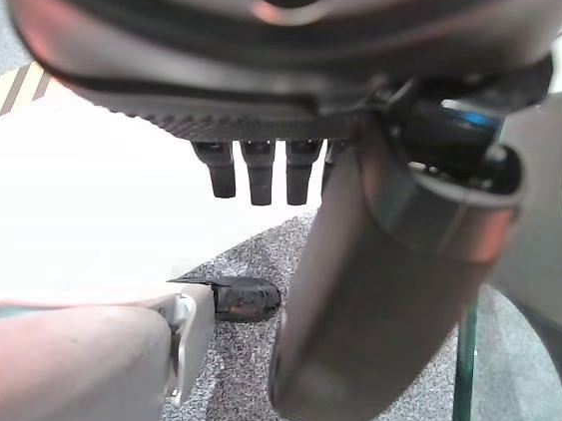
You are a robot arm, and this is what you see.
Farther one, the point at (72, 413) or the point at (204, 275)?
the point at (204, 275)
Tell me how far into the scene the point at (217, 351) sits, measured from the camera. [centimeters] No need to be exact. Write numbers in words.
forty-seven centimetres
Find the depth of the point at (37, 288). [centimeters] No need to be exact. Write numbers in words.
forty-seven centimetres
